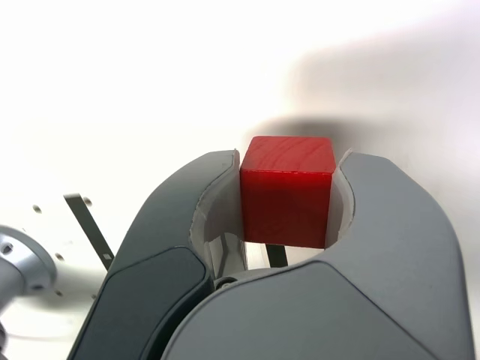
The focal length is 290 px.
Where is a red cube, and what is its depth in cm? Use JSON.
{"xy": [286, 170], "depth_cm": 11.4}
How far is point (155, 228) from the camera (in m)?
0.08
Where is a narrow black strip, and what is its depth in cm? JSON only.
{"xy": [73, 200], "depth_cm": 29.3}
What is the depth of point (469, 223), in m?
0.24
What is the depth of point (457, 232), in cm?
24.5
